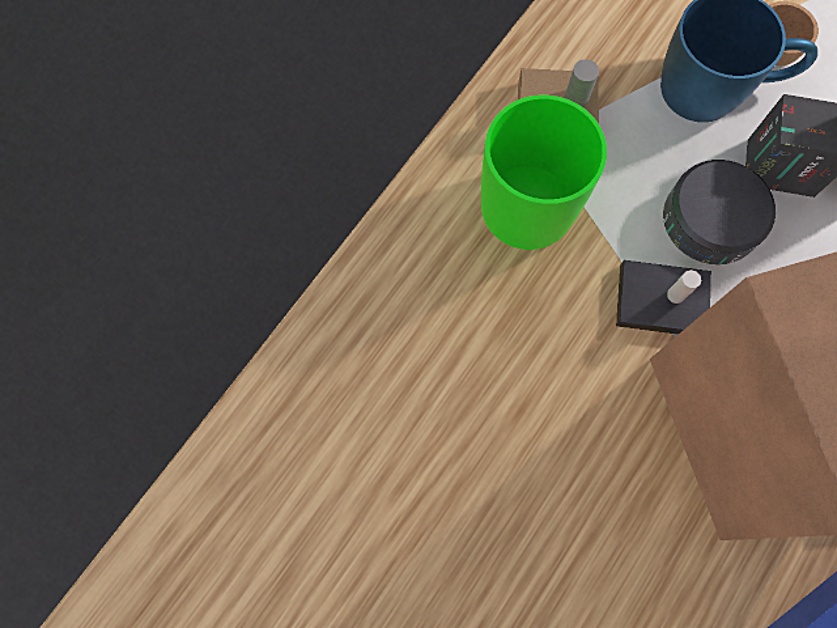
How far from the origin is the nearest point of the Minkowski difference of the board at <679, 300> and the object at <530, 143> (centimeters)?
5.2

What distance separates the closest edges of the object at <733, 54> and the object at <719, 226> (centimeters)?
4.8

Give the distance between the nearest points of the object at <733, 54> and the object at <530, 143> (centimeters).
11.2

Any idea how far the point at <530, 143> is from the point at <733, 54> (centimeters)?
21.8

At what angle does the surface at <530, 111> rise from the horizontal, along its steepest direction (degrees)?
89

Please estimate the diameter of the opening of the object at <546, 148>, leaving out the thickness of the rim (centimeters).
8.4

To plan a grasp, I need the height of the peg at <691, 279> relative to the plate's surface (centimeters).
3.9

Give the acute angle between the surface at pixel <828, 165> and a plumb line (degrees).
0

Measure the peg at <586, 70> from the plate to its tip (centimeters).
4.1

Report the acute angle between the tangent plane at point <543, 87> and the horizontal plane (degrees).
0

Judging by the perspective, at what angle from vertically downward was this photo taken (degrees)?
17

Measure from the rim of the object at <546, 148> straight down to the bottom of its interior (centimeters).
9.9

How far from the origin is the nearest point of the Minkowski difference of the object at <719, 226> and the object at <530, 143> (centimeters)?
7.3

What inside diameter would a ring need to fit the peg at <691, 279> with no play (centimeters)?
1.4

